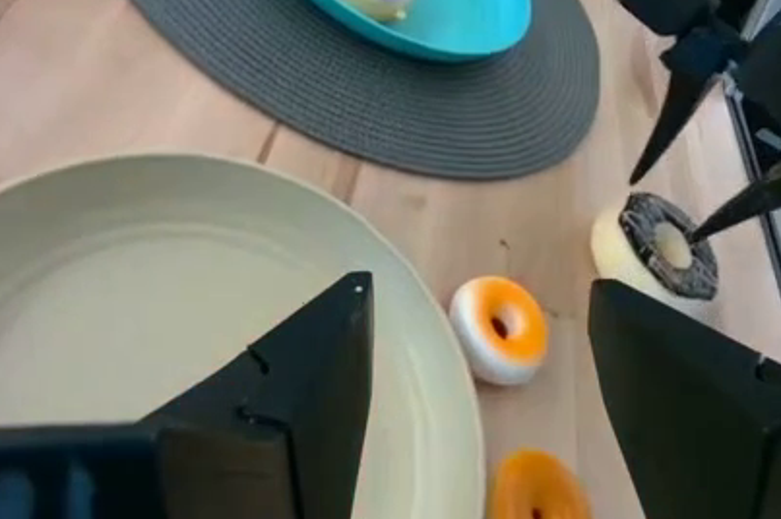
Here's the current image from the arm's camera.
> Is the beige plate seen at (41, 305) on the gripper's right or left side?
left
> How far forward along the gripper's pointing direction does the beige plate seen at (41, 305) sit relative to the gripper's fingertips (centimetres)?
8.0 centimetres
